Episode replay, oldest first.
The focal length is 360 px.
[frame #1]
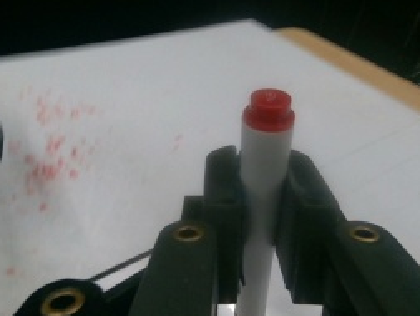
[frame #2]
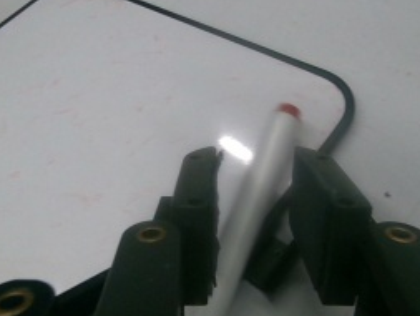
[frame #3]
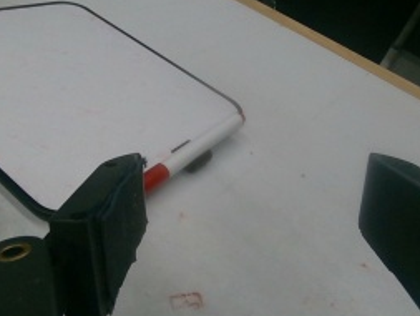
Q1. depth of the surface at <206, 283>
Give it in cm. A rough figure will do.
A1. 16

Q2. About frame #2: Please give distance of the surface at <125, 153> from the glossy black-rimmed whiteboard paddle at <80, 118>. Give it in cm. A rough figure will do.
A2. 3

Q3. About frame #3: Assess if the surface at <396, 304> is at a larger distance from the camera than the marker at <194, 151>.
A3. No

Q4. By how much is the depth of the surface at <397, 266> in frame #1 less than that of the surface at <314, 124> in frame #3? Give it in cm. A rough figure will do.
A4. 23

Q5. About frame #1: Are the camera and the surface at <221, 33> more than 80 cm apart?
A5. No

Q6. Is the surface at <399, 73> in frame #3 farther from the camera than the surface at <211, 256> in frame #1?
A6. Yes

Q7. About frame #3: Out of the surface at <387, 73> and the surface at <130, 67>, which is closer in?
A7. surface at <130, 67>

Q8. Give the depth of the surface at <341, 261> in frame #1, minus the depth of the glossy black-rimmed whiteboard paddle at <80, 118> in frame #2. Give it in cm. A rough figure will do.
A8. -9

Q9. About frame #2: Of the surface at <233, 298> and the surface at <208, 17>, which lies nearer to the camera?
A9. surface at <233, 298>

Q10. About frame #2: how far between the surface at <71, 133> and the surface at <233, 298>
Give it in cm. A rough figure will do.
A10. 10

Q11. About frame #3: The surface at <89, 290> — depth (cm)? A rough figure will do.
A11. 7

